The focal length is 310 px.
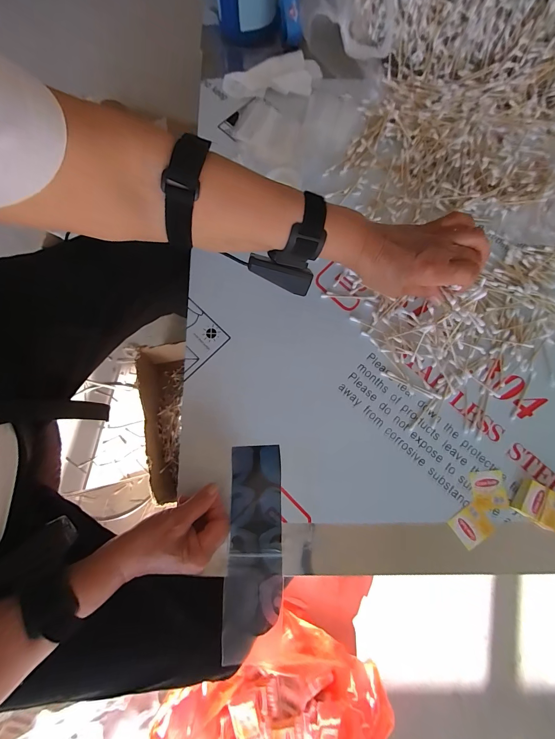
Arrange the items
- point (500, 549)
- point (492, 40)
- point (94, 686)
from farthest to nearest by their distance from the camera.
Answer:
point (492, 40) > point (500, 549) > point (94, 686)

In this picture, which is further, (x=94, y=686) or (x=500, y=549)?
(x=500, y=549)

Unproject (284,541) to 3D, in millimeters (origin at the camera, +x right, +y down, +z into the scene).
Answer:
(8, 202, 364)

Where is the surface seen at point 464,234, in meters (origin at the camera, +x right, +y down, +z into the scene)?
(0.181, -0.131, 0.301)

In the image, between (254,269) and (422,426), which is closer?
(254,269)

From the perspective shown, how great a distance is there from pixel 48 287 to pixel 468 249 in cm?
49.9

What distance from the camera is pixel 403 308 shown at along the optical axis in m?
0.416

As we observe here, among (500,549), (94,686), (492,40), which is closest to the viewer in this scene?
(94,686)

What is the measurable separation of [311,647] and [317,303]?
0.724 m

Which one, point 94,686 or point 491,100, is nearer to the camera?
point 94,686

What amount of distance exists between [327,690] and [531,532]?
60.1 cm

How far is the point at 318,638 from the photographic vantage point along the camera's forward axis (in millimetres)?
673

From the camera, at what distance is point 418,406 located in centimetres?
39.5

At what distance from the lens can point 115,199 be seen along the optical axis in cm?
22.0

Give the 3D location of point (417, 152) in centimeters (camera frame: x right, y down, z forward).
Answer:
(20.9, -32.4, 46.2)

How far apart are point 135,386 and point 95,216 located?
0.703 meters

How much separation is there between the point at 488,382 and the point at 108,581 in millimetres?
473

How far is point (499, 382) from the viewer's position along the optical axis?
39.9cm

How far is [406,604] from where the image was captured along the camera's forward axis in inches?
30.26

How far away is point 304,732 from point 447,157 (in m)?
1.051

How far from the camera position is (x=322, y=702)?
64.2 cm

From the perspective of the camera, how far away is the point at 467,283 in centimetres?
30.1

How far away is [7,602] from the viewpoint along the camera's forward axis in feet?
0.867
